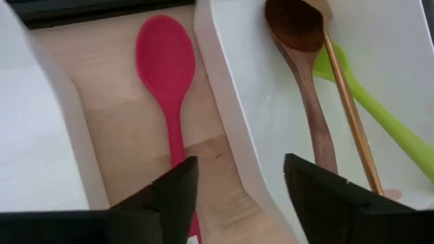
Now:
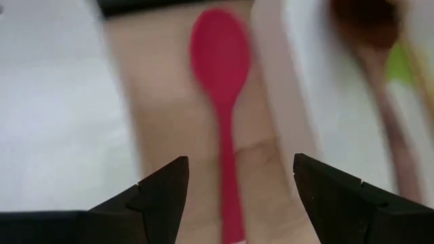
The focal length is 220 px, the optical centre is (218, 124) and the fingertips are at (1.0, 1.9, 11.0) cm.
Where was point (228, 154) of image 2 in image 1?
[179, 153]
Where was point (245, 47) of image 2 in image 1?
[190, 51]
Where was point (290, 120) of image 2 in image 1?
[233, 117]
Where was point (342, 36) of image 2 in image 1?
[274, 41]
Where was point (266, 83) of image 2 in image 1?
[212, 83]
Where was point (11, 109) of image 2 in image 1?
out of view
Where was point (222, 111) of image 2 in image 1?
[170, 111]
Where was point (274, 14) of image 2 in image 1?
[208, 21]
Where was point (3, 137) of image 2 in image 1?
out of view
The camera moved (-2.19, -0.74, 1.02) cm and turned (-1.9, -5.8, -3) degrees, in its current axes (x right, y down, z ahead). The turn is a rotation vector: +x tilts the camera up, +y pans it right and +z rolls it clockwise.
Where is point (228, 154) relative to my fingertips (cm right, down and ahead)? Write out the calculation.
Same point in image 1: (179, 153)
Lens distortion: small
With the camera's turn undone = (179, 153) rotated by (1.9, 5.8, 3) degrees = (200, 144)
Shift in x = 200 - 228 = -28 px
Pixels from centre = 200 - 218 = -18 px
Depth = (focal length * move right - pixels from centre * move ahead) / shift = (220 * (-2.19) - (-18) * 1.02) / (-28) = (-481.8 - (-18.36)) / (-28) = -463.44 / (-28) = 16.6 cm
Right of the camera = (x - centre x) * depth / focal length = (228 - 218) * 16.6 / 220 = 0.8 cm
Down from the camera = (y - centre y) * depth / focal length = (154 - 124) * 16.6 / 220 = 2.3 cm
From the fingertips = (right, down, depth) - fingertips = (0.8, 2.3, 16.6) - (1.0, 1.9, 11.0) = (-0.2, 0.4, 5.6) cm
Between the fingers? no
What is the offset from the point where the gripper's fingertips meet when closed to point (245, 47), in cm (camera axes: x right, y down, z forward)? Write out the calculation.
Same point in image 1: (190, 51)
Lens distortion: small
With the camera's turn undone = (190, 51) rotated by (1.9, 5.8, 3) degrees = (216, 43)
Shift in x = 216 - 245 = -29 px
Pixels from centre = 216 - 218 = -2 px
Depth = (focal length * move right - pixels from centre * move ahead) / shift = (220 * (-2.19) - (-2) * 1.02) / (-29) = (-481.8 - (-2.04)) / (-29) = -479.76 / (-29) = 16.5 cm
Right of the camera = (x - centre x) * depth / focal length = (245 - 218) * 16.5 / 220 = 2.0 cm
Down from the camera = (y - centre y) * depth / focal length = (47 - 124) * 16.5 / 220 = -5.8 cm
From the fingertips = (right, down, depth) - fingertips = (2.0, -5.8, 16.5) - (1.0, 1.9, 11.0) = (1.0, -7.7, 5.5) cm
Between the fingers? no
